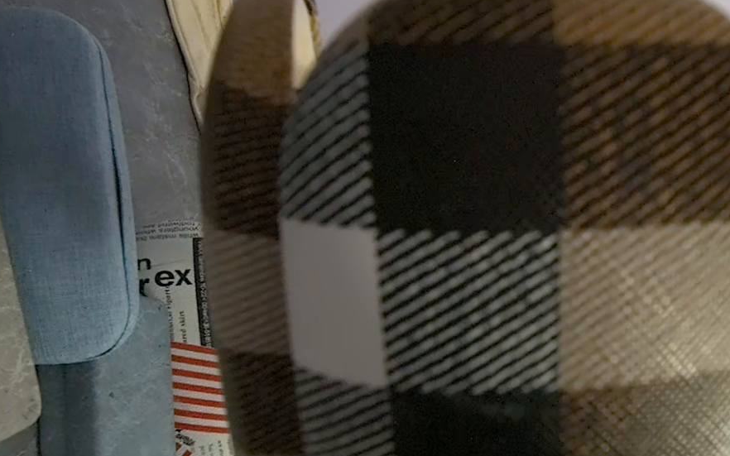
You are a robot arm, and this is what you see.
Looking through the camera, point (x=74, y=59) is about 320 mm away.
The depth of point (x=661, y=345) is 58 mm.
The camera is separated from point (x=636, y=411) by 59 mm.
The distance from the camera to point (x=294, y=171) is 66 mm.
